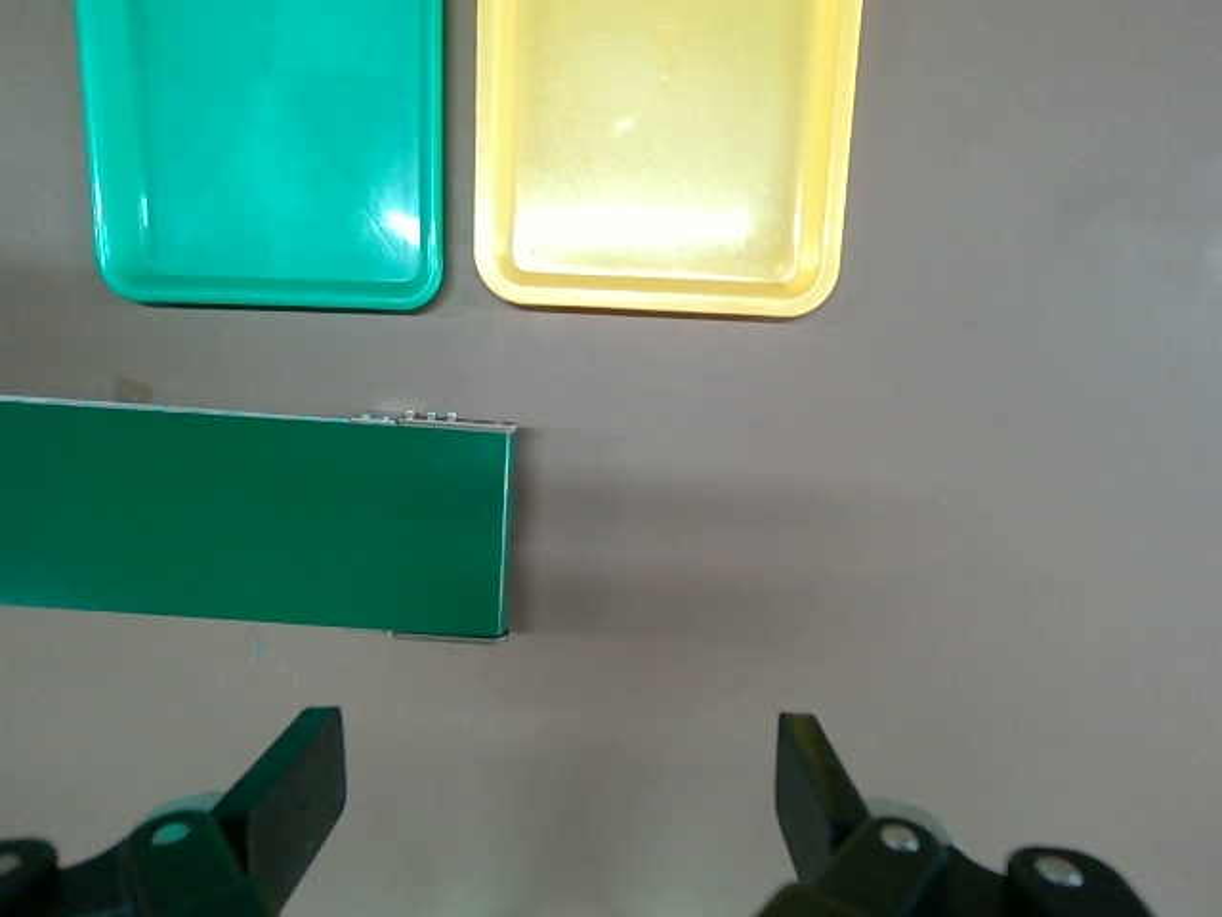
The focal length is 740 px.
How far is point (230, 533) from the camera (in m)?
0.518
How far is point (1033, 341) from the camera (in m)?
0.569
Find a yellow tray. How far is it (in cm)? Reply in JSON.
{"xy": [663, 142], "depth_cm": 54.3}
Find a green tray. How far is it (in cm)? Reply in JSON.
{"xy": [264, 132], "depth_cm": 54.1}
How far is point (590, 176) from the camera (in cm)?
54.7
